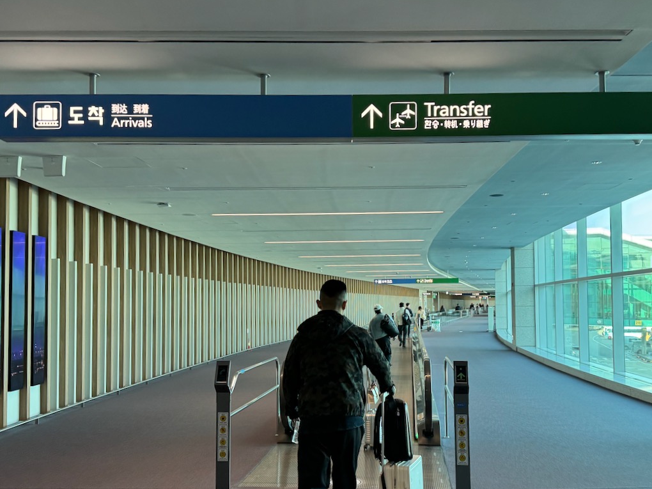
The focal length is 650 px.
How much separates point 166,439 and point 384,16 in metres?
5.71

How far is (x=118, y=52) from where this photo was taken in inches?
171

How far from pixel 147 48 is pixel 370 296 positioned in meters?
45.2

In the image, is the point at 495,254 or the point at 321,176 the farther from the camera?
the point at 495,254

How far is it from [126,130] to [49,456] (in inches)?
166

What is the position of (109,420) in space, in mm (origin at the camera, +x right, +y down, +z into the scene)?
(-3055, 2485, 9068)

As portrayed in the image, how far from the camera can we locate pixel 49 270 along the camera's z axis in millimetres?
9757

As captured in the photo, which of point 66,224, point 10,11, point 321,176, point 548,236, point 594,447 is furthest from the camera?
point 548,236

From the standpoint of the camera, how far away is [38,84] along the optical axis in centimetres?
500

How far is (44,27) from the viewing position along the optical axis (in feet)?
13.1

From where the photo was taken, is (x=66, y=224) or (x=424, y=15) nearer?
(x=424, y=15)

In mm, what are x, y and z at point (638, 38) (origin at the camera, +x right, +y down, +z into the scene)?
(1982, -1303, 4164)

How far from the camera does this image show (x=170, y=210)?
11.3 meters

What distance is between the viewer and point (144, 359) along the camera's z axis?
13.6 metres

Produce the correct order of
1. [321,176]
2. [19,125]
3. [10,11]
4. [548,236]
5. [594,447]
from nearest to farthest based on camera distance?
[10,11] → [19,125] → [594,447] → [321,176] → [548,236]

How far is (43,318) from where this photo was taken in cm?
942

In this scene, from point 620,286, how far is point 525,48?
10749 millimetres

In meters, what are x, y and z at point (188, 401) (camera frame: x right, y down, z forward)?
(-2.28, 2.62, 10.68)

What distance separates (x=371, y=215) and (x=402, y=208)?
0.93 meters

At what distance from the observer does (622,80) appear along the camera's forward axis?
5239mm

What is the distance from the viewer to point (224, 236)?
50.7 feet

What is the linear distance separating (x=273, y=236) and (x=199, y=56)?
11186mm

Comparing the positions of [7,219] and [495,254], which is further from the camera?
[495,254]
